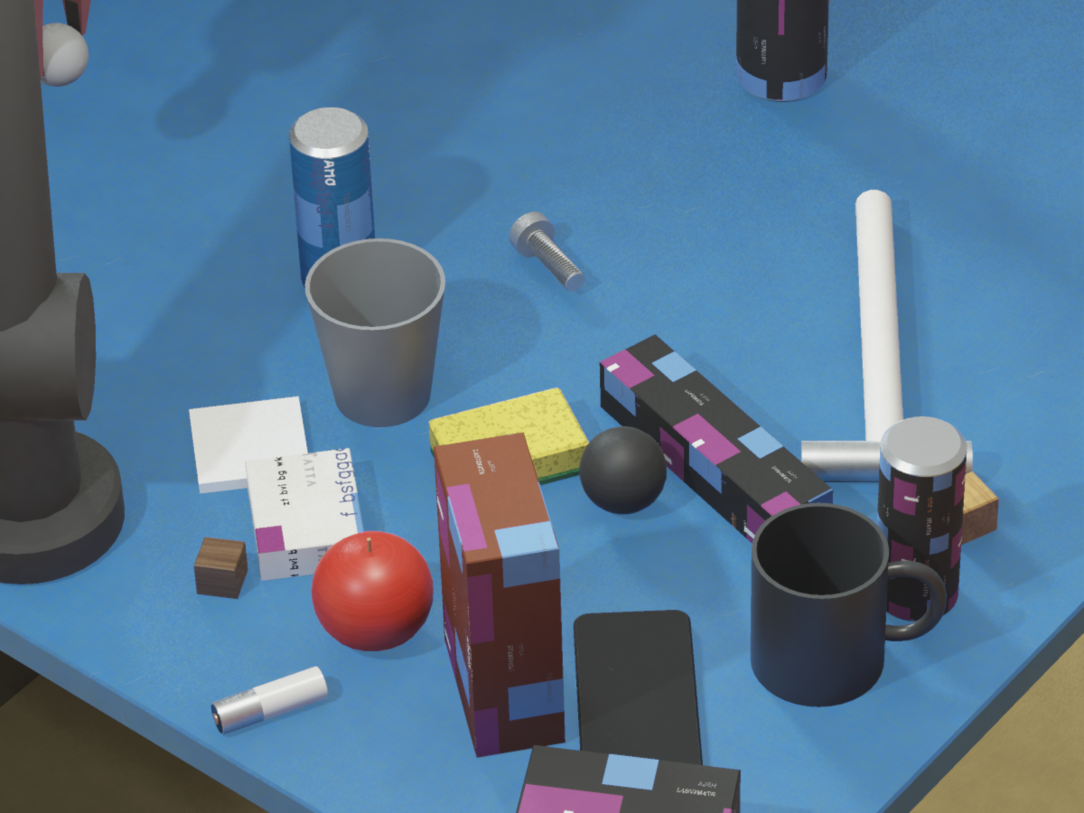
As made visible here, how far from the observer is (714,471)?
269.0cm

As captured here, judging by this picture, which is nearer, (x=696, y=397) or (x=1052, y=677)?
(x=696, y=397)

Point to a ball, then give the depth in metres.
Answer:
(62,54), 2.802 metres

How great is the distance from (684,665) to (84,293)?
0.440 meters

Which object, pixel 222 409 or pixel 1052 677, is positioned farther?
pixel 1052 677

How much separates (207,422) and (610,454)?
0.284m

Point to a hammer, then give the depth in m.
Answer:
[873,351], 2.787 m

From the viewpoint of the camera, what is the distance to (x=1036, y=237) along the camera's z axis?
114.47 inches

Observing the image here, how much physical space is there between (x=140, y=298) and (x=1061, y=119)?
0.674 meters

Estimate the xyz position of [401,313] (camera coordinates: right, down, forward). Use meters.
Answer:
(-0.094, -0.062, 2.797)

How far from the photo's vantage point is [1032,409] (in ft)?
9.110

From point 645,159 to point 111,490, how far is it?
51.0 cm

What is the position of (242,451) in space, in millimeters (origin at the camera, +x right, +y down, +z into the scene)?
(-197, 29, 2753)

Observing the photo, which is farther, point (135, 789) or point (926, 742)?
point (135, 789)

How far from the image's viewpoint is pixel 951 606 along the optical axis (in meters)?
2.633

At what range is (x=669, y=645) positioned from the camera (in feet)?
8.569

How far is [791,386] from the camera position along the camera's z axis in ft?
9.186

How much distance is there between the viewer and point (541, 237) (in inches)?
113.62

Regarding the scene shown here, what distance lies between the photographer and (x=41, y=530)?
8.740 ft
